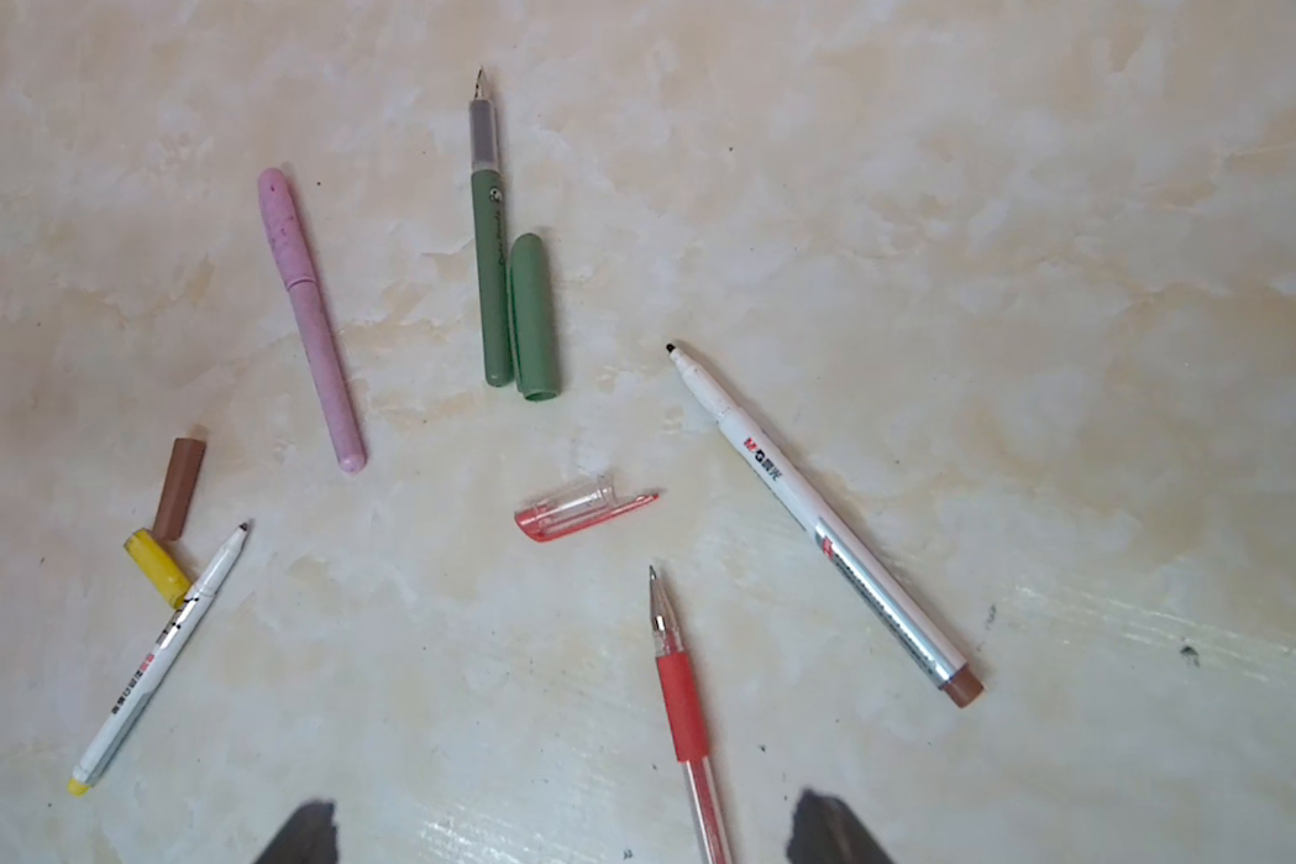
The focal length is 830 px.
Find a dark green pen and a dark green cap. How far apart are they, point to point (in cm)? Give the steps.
Dark green pen: pixel (482, 110), depth ≈ 33.2 cm
Dark green cap: pixel (531, 275), depth ≈ 30.4 cm
Offset in the image plane ≈ 6.8 cm
Depth offset = 33.2 − 30.4 = 2.8 cm
Total distance = √(offset in the image plane² + depth offset²) = √(6.8² + 2.8²) = 7.4 cm
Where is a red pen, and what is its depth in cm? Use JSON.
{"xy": [680, 687], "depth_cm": 25.6}
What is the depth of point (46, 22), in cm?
49.0
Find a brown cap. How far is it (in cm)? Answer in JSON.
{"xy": [185, 445], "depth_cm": 36.3}
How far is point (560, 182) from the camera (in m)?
0.320
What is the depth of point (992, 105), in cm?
25.9
